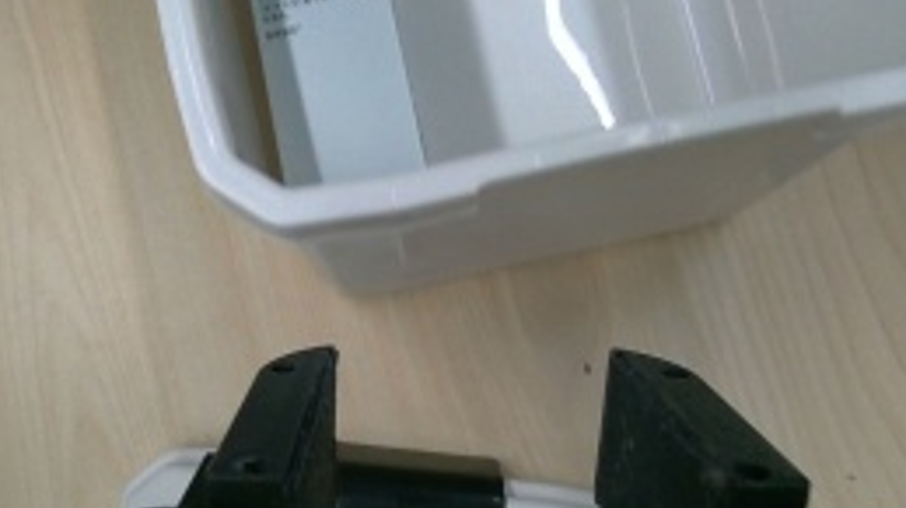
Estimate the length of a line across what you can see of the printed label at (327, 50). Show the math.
Real size ~ 3.3 cm
Endpoints: (265, 62), (396, 37)
Size in pixels = sqrt((396 - 265)**2 + (62 - 37)**2) = 133 px
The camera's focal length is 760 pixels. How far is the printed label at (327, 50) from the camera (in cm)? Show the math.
Distance = focal length * real size / size in pixels = 760 * 3.3 / 133 = 18.9 cm
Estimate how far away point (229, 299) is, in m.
0.275
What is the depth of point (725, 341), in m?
0.272
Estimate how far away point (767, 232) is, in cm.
27.7
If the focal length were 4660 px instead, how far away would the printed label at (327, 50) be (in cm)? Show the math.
Distance = focal length * real size / size in pixels = 4660 * 3.3 / 133 = 115.6 cm
